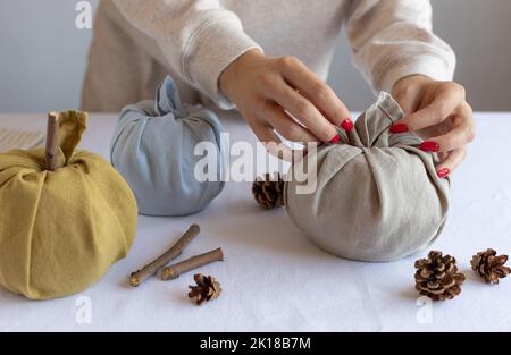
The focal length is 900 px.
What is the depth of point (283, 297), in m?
0.787
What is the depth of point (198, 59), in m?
0.946
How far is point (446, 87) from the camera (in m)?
0.899
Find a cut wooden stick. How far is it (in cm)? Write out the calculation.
Location: (165, 258)
Endpoints: (132, 285), (200, 228)
Apparent size = sqrt((200 - 132)**2 + (285 - 228)**2) = 89 px
Real size ~ 8.1 cm
Distance = focal length * real size / apparent size = 900 * 8.1 / 89 = 81.9 cm
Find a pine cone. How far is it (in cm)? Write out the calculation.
Location: (438, 277)
Endpoints: (418, 260), (457, 295)
Apparent size = sqrt((457 - 418)**2 + (295 - 260)**2) = 52 px
Real size ~ 4.6 cm
Distance = focal length * real size / apparent size = 900 * 4.6 / 52 = 79.6 cm
